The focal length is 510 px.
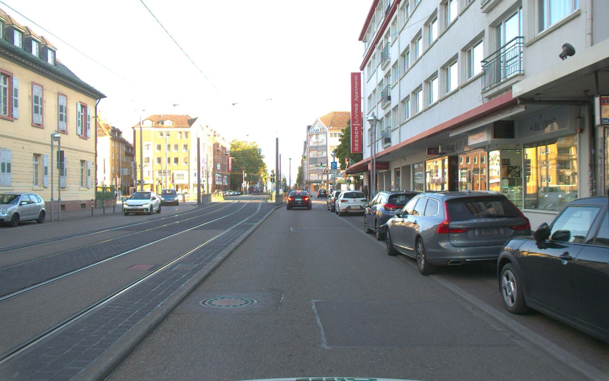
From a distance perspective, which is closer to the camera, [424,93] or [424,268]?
[424,268]

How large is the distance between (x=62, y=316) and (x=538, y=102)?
1019 centimetres

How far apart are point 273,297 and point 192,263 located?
3.43m

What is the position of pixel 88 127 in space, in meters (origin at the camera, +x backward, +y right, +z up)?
(-40.18, -17.37, 4.47)

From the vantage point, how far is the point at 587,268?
4791mm

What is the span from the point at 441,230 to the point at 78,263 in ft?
23.4

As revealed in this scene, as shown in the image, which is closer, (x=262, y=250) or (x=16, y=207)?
(x=262, y=250)

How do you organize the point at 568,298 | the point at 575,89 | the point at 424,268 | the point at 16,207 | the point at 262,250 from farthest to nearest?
1. the point at 16,207
2. the point at 262,250
3. the point at 575,89
4. the point at 424,268
5. the point at 568,298

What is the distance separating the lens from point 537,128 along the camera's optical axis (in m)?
13.9

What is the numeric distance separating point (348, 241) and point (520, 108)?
620 centimetres

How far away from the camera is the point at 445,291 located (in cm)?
795

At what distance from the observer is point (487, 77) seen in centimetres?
1799

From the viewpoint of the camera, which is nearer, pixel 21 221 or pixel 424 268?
pixel 424 268

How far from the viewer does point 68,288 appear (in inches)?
307

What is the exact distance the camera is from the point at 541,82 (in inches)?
404

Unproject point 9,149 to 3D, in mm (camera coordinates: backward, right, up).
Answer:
(-29134, -17058, 2075)

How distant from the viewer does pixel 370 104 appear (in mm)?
47636

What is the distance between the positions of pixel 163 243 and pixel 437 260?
8.14 m

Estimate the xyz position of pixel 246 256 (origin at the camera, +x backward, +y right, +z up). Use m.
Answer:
(-11.99, -1.48, -1.54)

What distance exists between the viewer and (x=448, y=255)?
28.4 feet

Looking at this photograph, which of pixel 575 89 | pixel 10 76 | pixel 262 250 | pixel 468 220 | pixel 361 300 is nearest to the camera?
pixel 361 300

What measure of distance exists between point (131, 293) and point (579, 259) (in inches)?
219

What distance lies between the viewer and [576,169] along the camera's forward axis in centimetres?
1208
